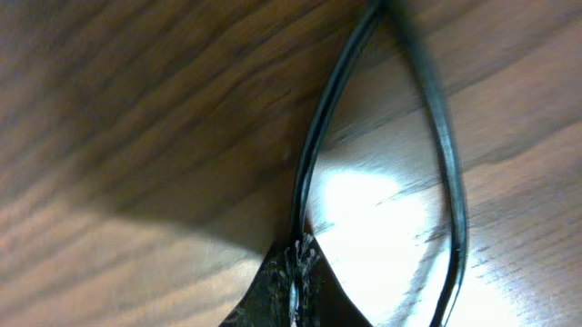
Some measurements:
### Please estimate how far the spot at 18,34 lies from the spot at 17,131. Report lengths in metres.
0.025 m.

### How far from the spot at 58,298 is the spot at 222,216? Report lengths in metres.
0.072 m.

### Is the spot at 461,242 at less than 0.043 m from the camera?
No.

### Give me the range from the camera to the spot at 58,298. Report lengths in metres.
0.105 m.

### Can you tell how far the spot at 17,131 is from the camera? Report lengths in metres.
0.078 m.

